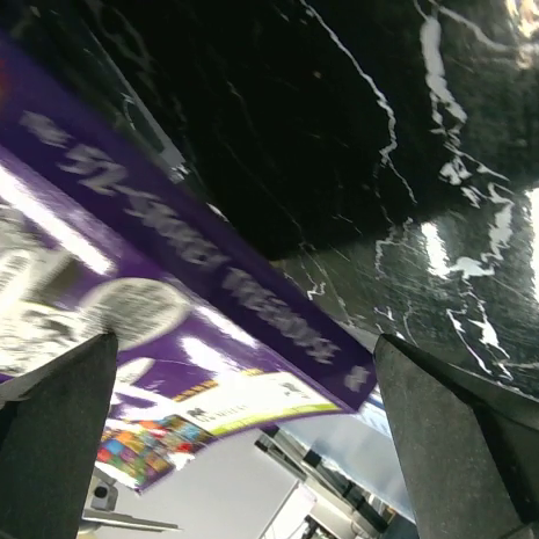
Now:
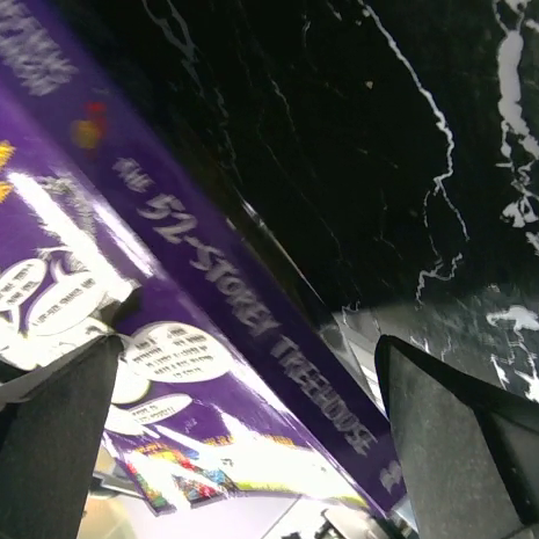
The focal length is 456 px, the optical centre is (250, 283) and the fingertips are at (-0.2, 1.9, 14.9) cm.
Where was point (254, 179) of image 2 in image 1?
[214, 177]
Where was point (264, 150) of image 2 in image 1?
[224, 148]
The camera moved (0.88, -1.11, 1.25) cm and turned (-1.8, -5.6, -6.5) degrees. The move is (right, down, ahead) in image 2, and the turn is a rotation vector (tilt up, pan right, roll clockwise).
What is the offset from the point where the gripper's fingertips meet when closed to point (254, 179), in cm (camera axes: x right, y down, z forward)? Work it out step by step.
Match in image 1: (214, 177)
Lens distortion: small
Without the rotation = (214, 177) rotated by (1.8, 5.6, 6.5) degrees = (272, 161)
Shift in x = 272 − 254 = 18 px
Pixels from centre = 272 − 250 = 22 px
Depth = (focal length × move right − pixels from centre × move ahead) ÷ shift = (456 × 0.88 − 22 × 1.25) ÷ 18 = (401.28 − 27.5) ÷ 18 = 373.78 ÷ 18 = 20.8 cm
Right of the camera = (x − centre x) × depth ÷ focal length = (254 − 250) × 20.8 ÷ 456 = 0.2 cm
Down from the camera = (y − centre y) × depth ÷ focal length = (179 − 283) × 20.8 ÷ 456 = -4.7 cm
From the fingertips = (right, down, depth) − fingertips = (0.2, -4.7, 20.8) − (-0.2, 1.9, 14.9) = (0.4, -6.6, 5.9) cm
Between the fingers? no
